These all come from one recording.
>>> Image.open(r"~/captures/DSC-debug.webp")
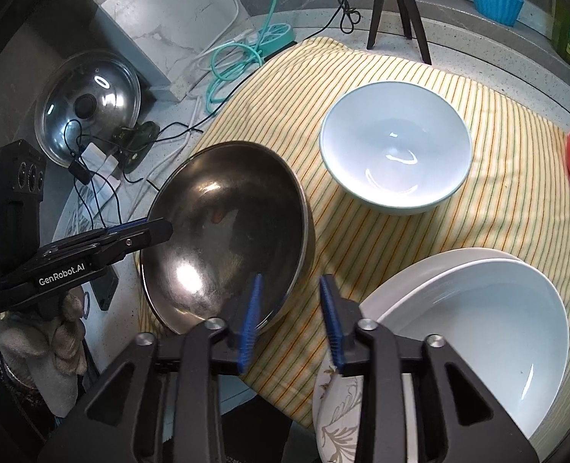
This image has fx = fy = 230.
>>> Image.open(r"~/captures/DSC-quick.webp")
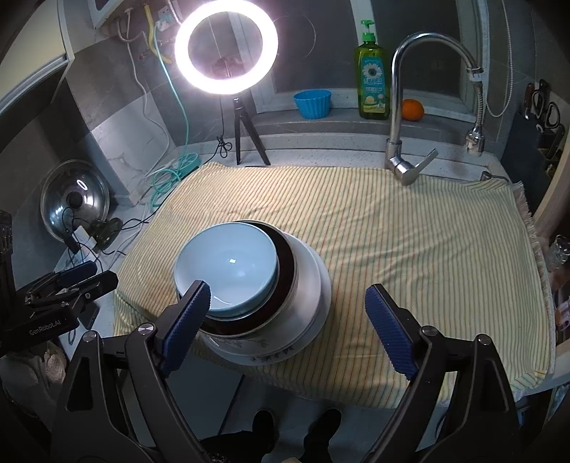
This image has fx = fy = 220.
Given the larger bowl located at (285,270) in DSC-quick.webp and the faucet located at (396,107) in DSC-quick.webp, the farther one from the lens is the faucet.
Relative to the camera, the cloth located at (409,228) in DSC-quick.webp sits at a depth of 33 cm.
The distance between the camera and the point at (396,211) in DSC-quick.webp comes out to 36 cm.
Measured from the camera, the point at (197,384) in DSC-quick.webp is 84 cm away.
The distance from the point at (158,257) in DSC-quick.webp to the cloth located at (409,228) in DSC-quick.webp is 49 cm.
